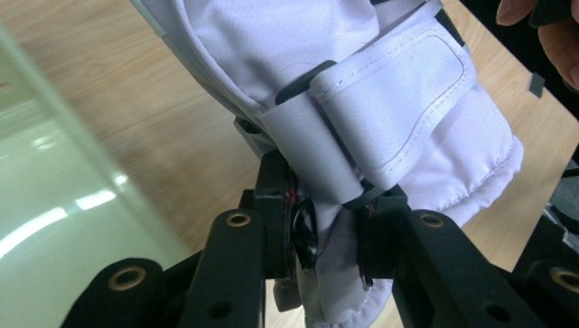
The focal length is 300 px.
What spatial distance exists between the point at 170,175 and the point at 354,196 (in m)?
0.202

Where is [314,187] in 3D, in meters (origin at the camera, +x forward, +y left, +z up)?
(0.080, -0.007, -0.006)

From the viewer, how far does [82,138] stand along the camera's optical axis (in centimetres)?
23.3

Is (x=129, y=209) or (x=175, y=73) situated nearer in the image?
(x=129, y=209)

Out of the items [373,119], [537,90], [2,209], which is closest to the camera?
[373,119]

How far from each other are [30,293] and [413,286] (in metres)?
0.235

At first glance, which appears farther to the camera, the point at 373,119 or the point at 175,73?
the point at 175,73

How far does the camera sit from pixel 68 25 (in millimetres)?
264

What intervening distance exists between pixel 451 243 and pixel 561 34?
0.464 feet

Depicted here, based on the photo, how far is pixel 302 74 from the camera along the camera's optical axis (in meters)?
0.074

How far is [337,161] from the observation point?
75 mm

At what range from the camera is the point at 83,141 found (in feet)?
0.764

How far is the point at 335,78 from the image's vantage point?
6.7 cm

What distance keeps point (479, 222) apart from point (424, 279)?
0.320 metres

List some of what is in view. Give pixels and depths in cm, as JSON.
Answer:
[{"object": "glove", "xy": [383, 89], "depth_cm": 7.1}]

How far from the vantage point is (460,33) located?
42.8 cm

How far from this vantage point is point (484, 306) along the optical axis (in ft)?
0.158

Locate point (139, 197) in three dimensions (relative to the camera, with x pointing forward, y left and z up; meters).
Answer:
(0.230, 0.117, -0.026)
